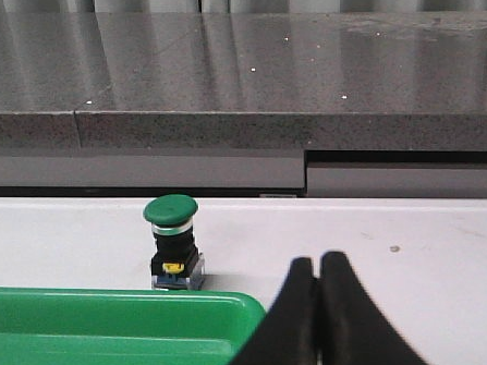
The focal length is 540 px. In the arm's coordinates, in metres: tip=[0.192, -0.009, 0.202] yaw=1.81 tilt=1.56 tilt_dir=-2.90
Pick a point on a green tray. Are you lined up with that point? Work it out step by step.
Green tray: pixel (57, 354)
Where the gripper would land if lowered vertically: below the picture
Error right in the picture ≈ -0.179 m
Error up in the picture ≈ 0.191 m
Picture right, in the arm's axes = (cos(yaw), sin(yaw)) = (cos(1.81), sin(1.81)) = (-0.237, 0.972)
Picture up, in the arm's axes = (-sin(yaw), cos(yaw)) = (-0.972, -0.237)
Move = error right · picture right + error up · picture up = -0.179 · (-0.237, 0.972) + 0.191 · (-0.972, -0.237) = (-0.143, -0.219) m
Goal = tip + move = (0.192, -0.009) + (-0.143, -0.219) = (0.049, -0.228) m
Length of the move = √((-0.143)² + (-0.219)²) = 0.262 m
Lined up (within 0.02 m)? 0.262 ≥ 0.02, so no
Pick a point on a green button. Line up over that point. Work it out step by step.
Green button: pixel (172, 209)
Where the gripper would land if lowered vertically: below the picture
Error right in the picture ≈ -0.109 m
Error up in the picture ≈ 0.251 m
Picture right, in the arm's axes = (cos(yaw), sin(yaw)) = (cos(1.81), sin(1.81)) = (-0.237, 0.972)
Picture up, in the arm's axes = (-sin(yaw), cos(yaw)) = (-0.972, -0.237)
Move = error right · picture right + error up · picture up = -0.109 · (-0.237, 0.972) + 0.251 · (-0.972, -0.237) = (-0.218, -0.165) m
Goal = tip + move = (0.192, -0.009) + (-0.218, -0.165) = (-0.026, -0.174) m
Length of the move = √((-0.218)² + (-0.165)²) = 0.273 m
Already lined up (within 0.02 m)? 0.273 ≥ 0.02, so no
